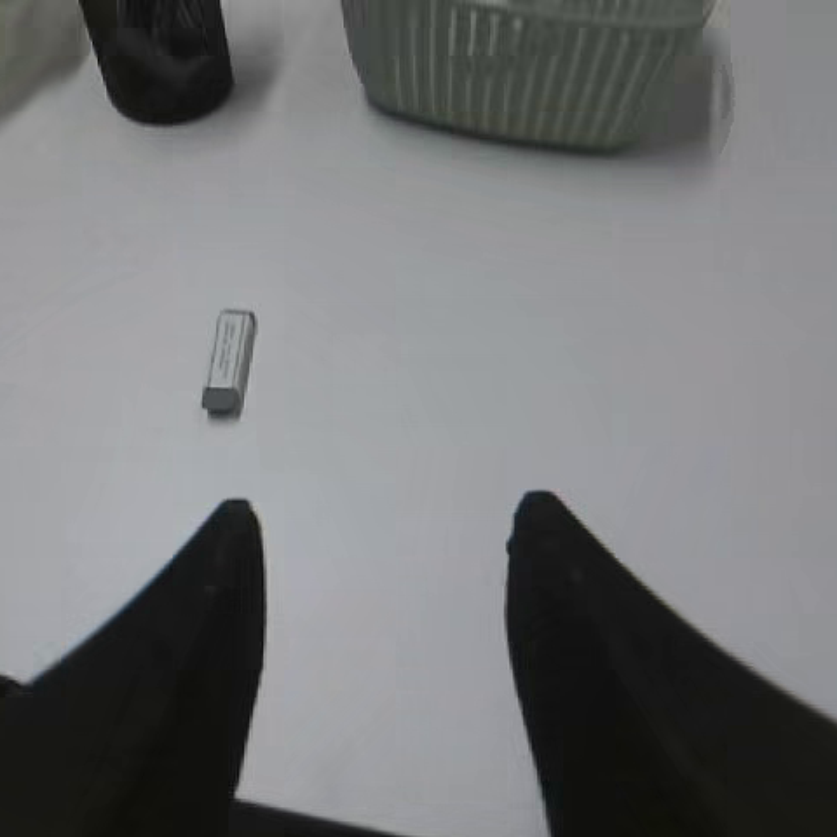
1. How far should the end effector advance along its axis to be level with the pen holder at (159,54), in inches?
Around 15.8 in forward.
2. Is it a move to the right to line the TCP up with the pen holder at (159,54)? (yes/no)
No
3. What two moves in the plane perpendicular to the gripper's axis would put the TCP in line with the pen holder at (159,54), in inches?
It's 4.6 in left and 1.7 in up in the gripper's frame.
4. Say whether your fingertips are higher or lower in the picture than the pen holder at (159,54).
The fingertips are lower in the picture.
